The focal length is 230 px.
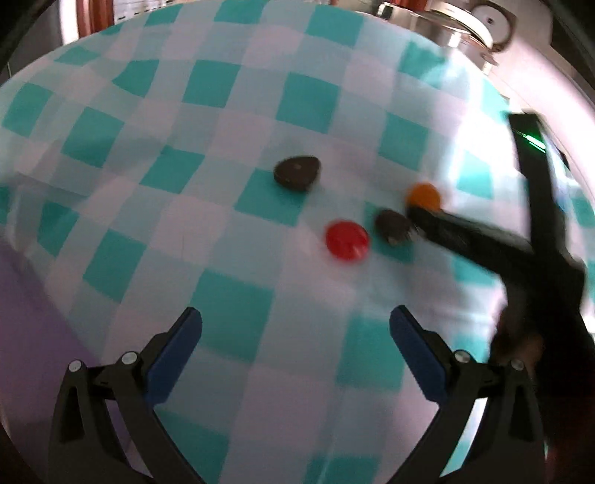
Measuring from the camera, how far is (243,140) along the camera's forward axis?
217 mm

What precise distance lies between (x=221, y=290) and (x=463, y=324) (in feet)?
0.73

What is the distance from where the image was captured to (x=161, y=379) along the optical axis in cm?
6.0

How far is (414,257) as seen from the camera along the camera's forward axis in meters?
0.20

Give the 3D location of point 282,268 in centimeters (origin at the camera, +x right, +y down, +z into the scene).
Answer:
(-1.0, 1.8, 17.4)

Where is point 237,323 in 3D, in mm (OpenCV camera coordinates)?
(-41, 54, 149)

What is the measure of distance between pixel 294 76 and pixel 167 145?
0.16 m

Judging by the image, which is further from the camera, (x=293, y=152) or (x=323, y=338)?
(x=293, y=152)

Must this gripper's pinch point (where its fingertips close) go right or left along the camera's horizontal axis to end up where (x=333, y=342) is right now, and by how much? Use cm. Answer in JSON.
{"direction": "right", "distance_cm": 2.7}

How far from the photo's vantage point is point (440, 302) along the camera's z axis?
0.591 feet

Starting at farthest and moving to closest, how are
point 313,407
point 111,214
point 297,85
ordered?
point 297,85 > point 111,214 > point 313,407

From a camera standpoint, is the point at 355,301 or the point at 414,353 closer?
the point at 414,353

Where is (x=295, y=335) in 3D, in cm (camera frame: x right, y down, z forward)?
(-0.1, 6.2, 15.2)

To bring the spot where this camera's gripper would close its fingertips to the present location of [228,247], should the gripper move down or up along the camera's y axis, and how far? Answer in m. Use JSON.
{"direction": "up", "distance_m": 0.033}

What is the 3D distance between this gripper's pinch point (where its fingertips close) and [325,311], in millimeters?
42

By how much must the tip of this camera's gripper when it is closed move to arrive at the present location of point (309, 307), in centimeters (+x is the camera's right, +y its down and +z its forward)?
(1.0, 1.0, 3.2)

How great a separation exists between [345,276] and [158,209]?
0.17m

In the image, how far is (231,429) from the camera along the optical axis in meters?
0.11

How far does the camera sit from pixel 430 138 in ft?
0.69

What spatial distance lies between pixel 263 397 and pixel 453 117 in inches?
13.06

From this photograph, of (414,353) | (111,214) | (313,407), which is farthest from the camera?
(111,214)

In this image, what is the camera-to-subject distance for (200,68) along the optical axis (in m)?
0.18

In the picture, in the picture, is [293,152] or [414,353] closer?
[414,353]

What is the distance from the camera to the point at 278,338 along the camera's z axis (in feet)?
0.49

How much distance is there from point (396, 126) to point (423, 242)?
0.419 ft

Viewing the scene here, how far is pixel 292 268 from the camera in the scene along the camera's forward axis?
0.575 ft

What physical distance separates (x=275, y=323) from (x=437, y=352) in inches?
4.36
